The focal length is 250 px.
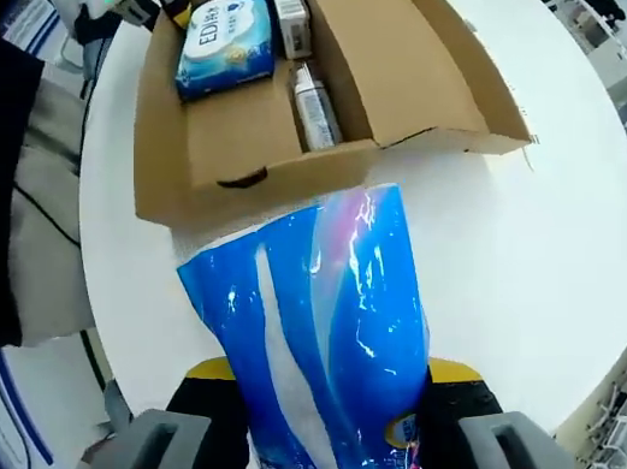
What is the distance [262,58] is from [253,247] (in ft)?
0.687

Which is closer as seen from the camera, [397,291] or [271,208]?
[397,291]

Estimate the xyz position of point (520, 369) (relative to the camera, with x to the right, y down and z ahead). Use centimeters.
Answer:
(24.9, 16.2, 19.6)

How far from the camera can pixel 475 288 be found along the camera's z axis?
0.207 m

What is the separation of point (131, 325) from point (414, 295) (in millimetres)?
282

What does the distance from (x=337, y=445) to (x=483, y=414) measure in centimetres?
5.0

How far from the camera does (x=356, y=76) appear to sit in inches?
5.22

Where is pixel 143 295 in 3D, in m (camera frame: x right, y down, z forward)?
(-0.177, 0.060, 0.214)

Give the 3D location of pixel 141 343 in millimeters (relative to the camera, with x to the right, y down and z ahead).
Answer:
(-190, 115, 210)

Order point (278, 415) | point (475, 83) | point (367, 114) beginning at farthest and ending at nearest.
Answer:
1. point (475, 83)
2. point (367, 114)
3. point (278, 415)

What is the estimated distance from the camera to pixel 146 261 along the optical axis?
0.712 ft

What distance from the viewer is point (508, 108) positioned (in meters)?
0.158

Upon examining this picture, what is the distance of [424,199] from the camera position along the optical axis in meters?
0.216

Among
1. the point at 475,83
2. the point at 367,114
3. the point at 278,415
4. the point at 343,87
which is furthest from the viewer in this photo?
the point at 475,83

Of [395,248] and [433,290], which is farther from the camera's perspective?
[433,290]

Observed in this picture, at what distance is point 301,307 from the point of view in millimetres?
72

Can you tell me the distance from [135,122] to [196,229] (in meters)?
0.114

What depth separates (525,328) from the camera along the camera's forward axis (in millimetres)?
201

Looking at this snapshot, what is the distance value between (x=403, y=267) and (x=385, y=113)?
0.104m

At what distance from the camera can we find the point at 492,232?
0.211 meters

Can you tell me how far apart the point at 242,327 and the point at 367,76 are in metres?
0.155

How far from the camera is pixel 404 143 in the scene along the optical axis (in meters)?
0.121

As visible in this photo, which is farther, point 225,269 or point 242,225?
point 242,225
